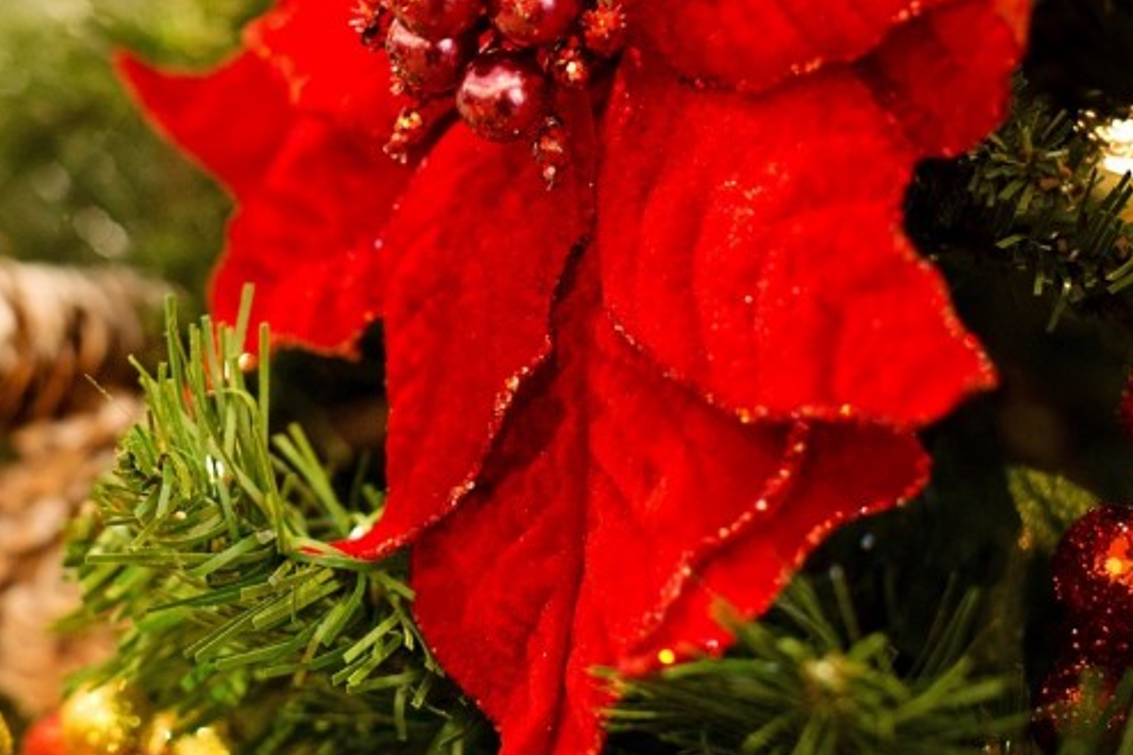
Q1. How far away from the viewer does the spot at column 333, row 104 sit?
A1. 14 in.

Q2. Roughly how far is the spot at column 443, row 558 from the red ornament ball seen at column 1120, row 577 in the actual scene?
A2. 4 in.

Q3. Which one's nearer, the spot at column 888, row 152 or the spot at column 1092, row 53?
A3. The spot at column 888, row 152.

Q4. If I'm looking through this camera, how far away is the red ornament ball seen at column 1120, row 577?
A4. 11 in.

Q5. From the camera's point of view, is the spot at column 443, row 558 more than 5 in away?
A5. Yep.

